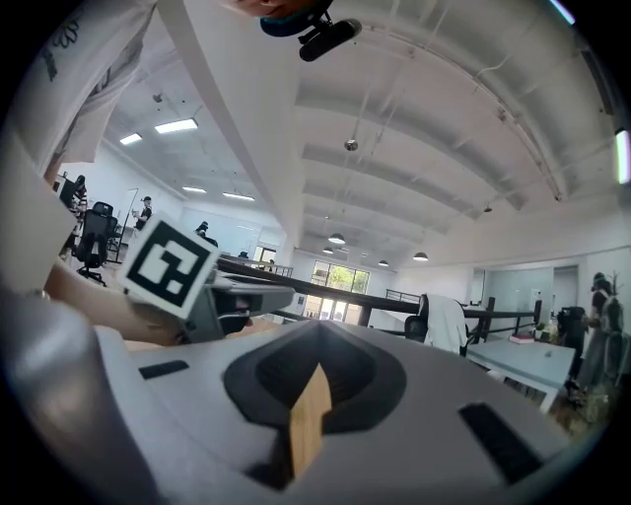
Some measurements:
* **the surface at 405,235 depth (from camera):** 5720 millimeters
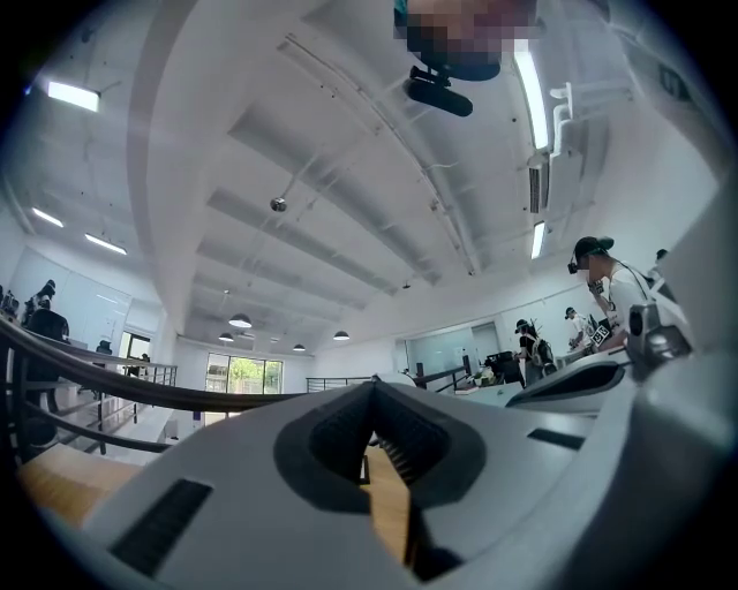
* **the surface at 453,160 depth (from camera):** 1823 millimeters
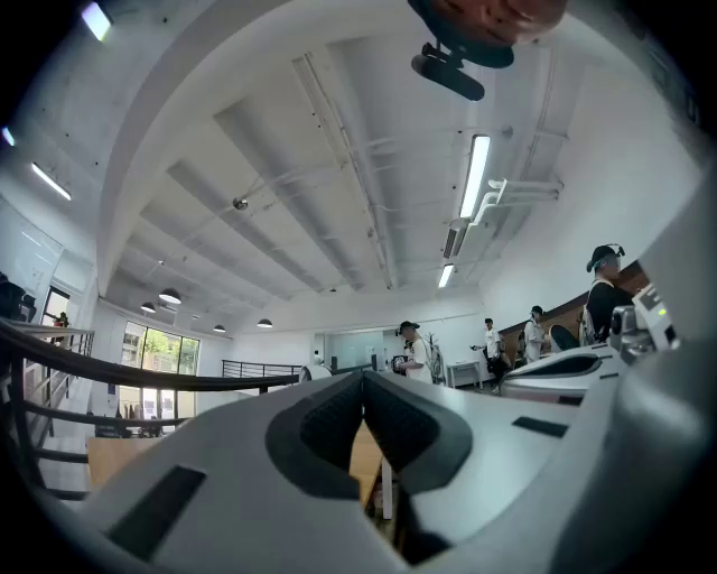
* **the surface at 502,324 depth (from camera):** 3675 millimeters
